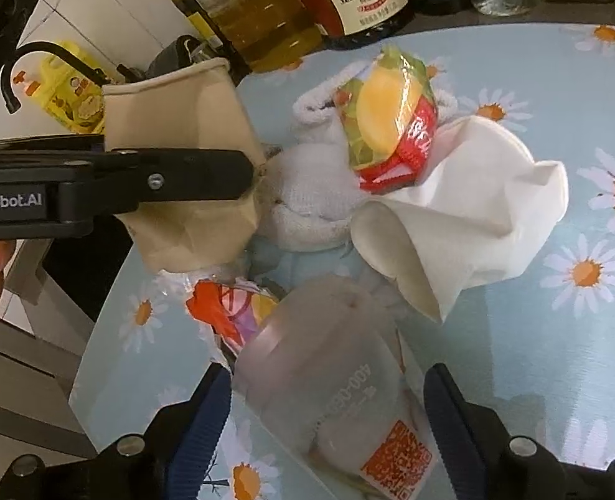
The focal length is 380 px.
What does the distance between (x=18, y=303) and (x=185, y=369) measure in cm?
65.9

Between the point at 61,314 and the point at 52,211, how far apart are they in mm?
415

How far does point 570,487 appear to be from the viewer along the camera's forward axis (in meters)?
0.054

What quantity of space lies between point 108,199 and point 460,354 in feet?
0.458

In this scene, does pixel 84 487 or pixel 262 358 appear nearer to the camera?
pixel 84 487

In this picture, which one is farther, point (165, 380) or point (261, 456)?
point (165, 380)

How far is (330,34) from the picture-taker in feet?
1.063

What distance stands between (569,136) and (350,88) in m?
0.120

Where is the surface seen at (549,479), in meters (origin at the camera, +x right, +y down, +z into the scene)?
(0.048, 0.044, 0.054)

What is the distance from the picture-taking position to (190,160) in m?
0.122

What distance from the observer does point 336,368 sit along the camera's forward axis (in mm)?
101

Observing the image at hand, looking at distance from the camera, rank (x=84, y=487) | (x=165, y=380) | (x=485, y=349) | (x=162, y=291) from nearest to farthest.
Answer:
(x=84, y=487)
(x=485, y=349)
(x=165, y=380)
(x=162, y=291)

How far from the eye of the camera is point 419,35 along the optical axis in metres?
0.286

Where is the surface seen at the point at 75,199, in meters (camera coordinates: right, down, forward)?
(-0.058, -0.014, 0.083)

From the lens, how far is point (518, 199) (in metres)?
0.121

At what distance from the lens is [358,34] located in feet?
1.016

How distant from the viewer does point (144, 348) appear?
0.265 m

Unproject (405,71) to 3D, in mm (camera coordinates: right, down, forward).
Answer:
(45, -86, 163)

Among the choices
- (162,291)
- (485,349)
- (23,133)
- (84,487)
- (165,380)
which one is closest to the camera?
(84,487)

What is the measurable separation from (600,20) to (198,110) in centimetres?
29.5

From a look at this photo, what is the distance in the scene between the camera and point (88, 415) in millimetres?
269

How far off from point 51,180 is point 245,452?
0.513 ft

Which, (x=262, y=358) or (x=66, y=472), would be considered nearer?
(x=66, y=472)
